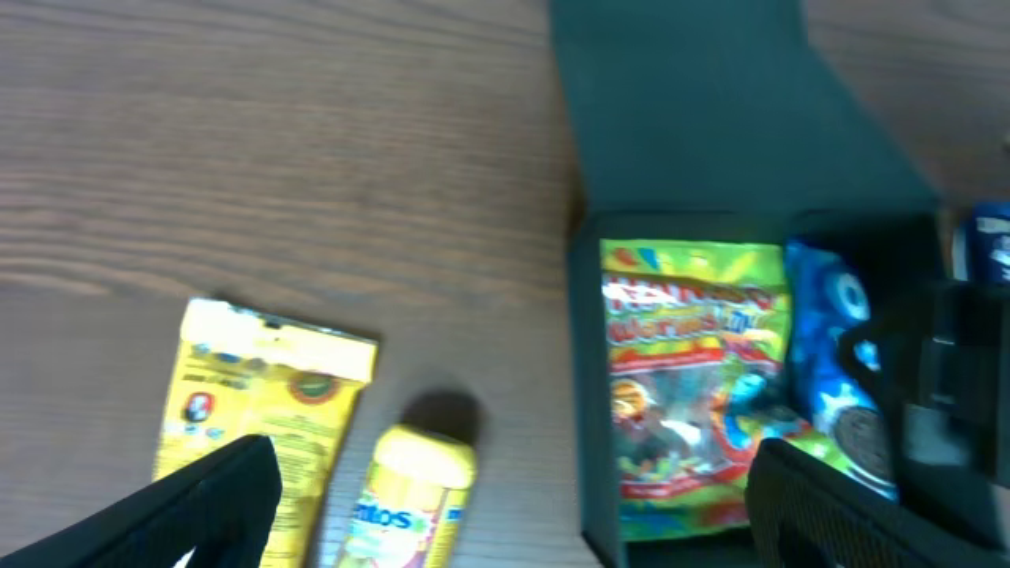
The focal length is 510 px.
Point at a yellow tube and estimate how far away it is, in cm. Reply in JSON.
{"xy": [414, 497], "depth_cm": 25.7}
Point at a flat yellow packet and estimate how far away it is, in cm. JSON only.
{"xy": [259, 412], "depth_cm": 28.5}
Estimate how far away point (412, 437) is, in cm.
27.2
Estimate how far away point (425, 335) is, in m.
0.331
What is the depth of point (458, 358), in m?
0.330
